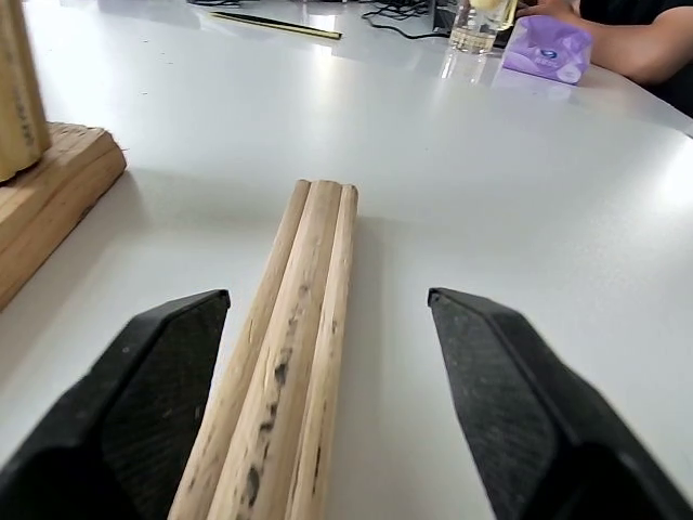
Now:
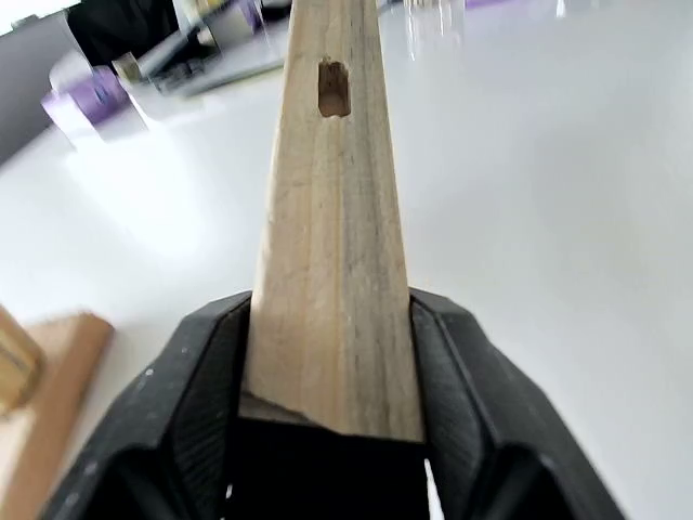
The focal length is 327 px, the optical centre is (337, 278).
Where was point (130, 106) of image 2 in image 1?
out of view
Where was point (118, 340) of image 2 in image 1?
[128, 184]
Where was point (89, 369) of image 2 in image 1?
[95, 194]
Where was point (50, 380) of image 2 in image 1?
[61, 179]
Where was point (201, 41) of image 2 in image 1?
out of view
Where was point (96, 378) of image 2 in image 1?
[101, 207]
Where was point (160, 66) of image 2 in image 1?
out of view
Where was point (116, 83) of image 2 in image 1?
out of view
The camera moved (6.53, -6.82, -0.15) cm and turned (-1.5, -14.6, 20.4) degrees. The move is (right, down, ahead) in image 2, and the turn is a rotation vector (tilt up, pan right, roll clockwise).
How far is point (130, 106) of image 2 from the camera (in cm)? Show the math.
Match in image 1: out of view, so can't triangulate
Estimated depth: about 66.4 cm
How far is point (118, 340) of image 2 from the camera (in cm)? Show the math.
Match in image 1: (128, 184)
Lens distortion: small
Corrected for the turn = (128, 184) rotated by (1.5, 14.6, -20.4) degrees = (211, 243)
Parallax in y = 243 - 340 = -97 px
Pixels from centre = 243 - 278 = -35 px
Depth = (focal length * move down - pixels from centre * move ahead) / parallax = (327 * (-6.82) - (-35) * (-0.15)) / (-97) = (-2230.14 - 5.25) / (-97) = -2235.39 / (-97) = 23.0 cm
